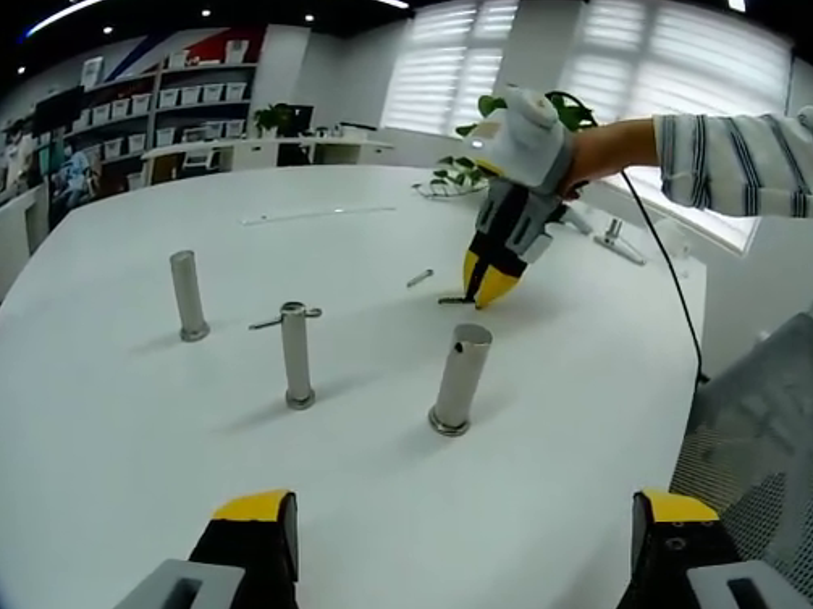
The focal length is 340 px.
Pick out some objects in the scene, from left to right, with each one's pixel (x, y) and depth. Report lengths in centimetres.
green potted plant: [267, 120]; 225.7 cm
green potted plant: [454, 176]; 84.3 cm

